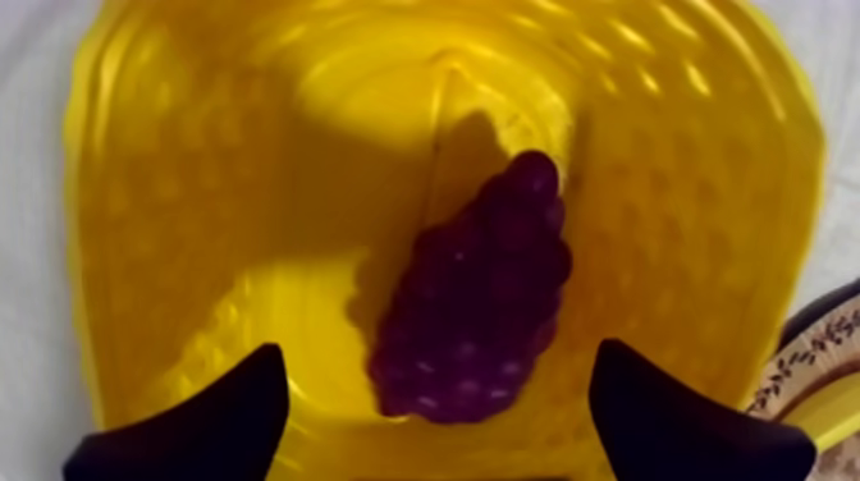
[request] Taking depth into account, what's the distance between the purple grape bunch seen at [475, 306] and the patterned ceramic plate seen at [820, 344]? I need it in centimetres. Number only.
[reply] 23.1
